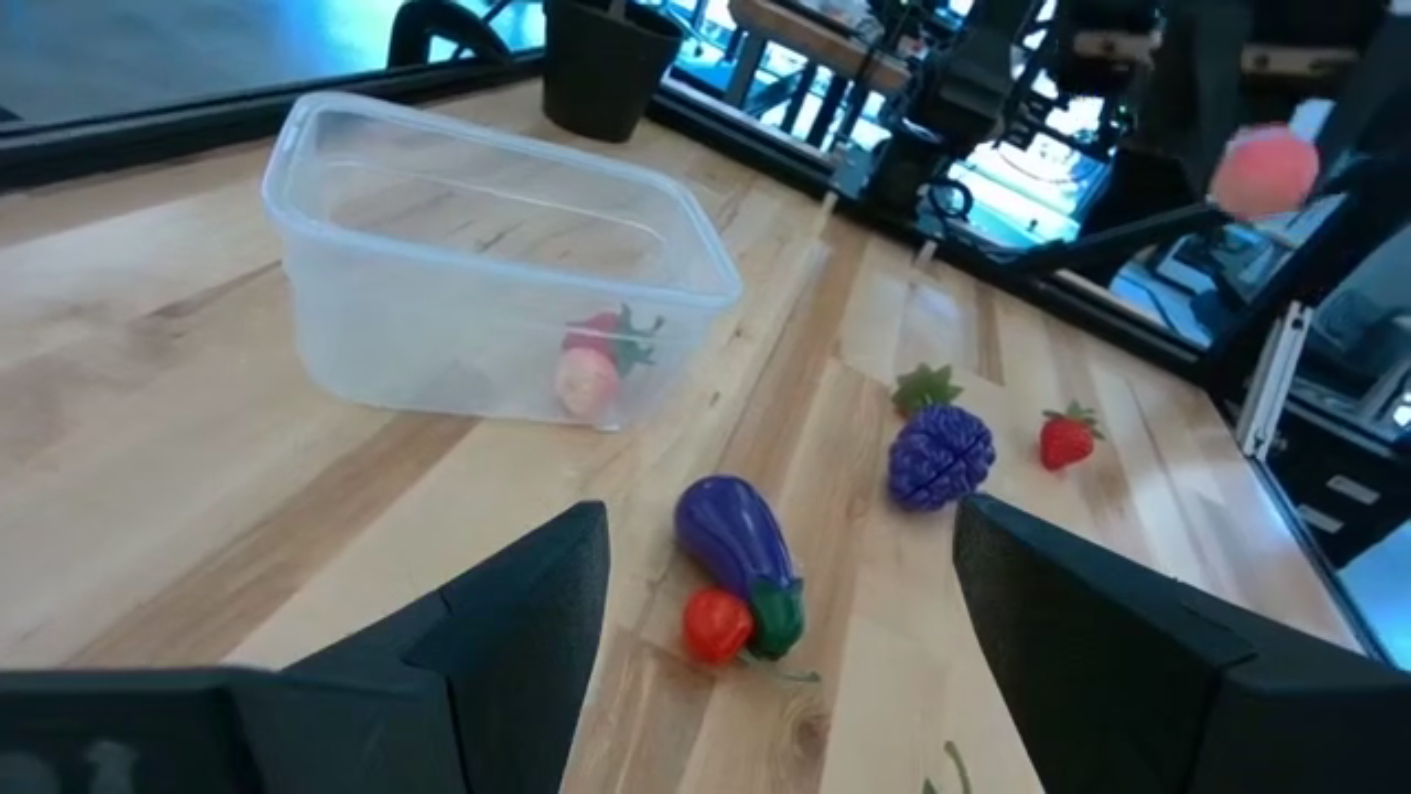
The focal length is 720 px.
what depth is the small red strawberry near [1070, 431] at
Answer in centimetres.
45.4
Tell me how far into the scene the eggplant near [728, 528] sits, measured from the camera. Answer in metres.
0.274
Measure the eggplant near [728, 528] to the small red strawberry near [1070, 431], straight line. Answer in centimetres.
28.8
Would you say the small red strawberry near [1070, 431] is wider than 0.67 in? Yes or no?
yes
